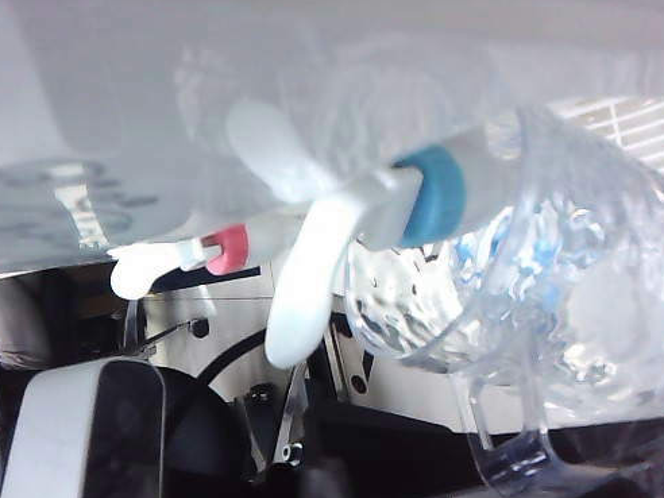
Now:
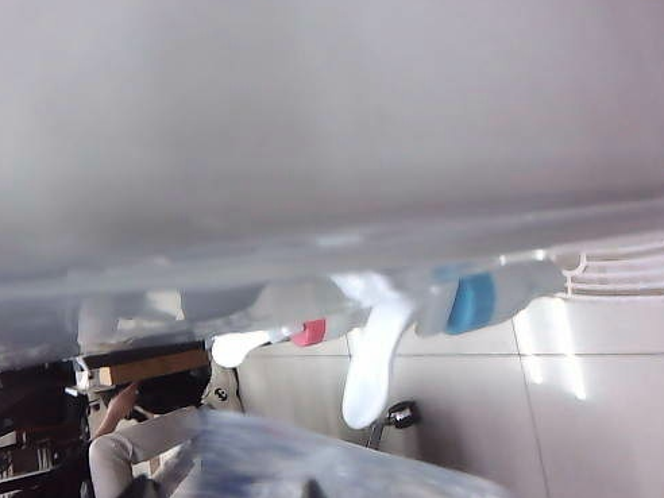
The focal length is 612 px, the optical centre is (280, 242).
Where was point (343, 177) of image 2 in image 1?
out of view
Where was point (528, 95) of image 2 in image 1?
out of view
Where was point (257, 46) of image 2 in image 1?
out of view
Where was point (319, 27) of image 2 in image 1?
out of view
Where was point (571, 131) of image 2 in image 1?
out of view
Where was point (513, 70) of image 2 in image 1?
out of view
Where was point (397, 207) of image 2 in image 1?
out of view
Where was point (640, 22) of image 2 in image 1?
out of view
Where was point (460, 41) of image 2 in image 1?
out of view
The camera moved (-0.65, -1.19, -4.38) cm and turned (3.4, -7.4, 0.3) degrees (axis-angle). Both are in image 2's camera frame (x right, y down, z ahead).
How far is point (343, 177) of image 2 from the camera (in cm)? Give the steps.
Same point in image 1: out of view, so can't triangulate
Depth by eye ~ 6.3 cm
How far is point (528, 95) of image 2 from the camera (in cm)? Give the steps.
Same point in image 1: out of view, so can't triangulate
Depth by eye ~ 7.7 cm
